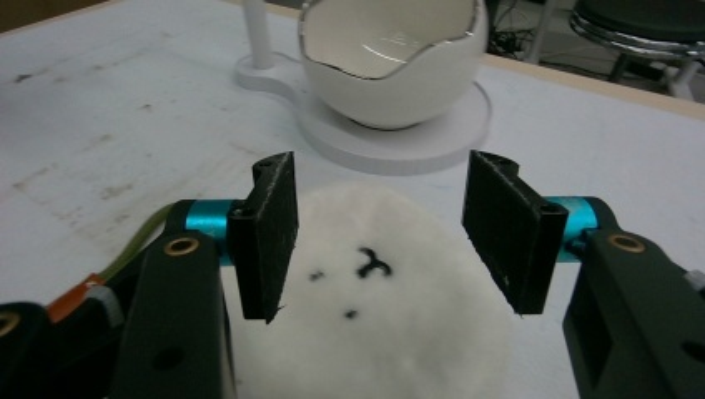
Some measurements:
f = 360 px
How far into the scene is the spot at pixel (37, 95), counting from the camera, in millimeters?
About 358 mm
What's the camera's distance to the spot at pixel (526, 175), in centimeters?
About 26.5 cm
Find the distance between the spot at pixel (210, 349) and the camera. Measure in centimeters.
About 5.1 cm
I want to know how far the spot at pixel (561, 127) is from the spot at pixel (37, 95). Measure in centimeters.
About 49.7 cm
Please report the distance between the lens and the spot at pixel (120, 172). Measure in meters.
About 0.274 m
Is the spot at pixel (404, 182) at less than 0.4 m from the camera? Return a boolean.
True
